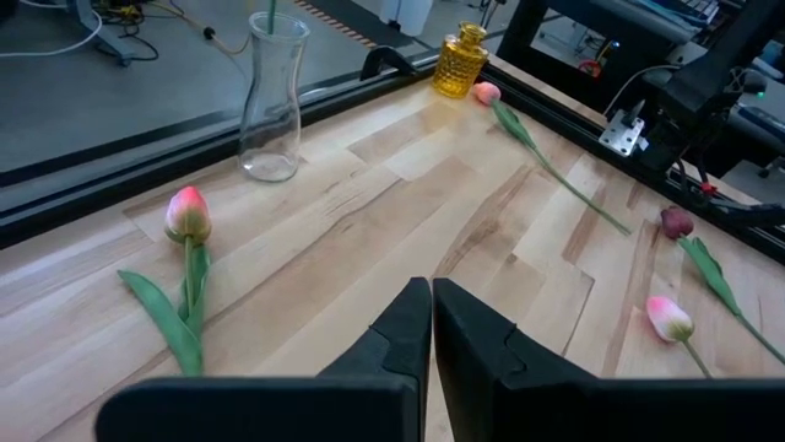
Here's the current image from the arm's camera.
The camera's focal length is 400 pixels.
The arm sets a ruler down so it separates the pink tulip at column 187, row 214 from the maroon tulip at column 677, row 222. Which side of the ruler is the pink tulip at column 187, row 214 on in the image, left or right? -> Left
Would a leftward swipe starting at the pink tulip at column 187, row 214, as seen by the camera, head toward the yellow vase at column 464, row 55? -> No
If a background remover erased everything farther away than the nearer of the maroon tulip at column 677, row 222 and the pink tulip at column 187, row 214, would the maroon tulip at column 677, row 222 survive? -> No
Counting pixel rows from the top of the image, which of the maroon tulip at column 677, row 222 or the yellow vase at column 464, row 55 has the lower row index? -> The yellow vase
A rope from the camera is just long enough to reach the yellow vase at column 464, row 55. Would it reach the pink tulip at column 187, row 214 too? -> Yes
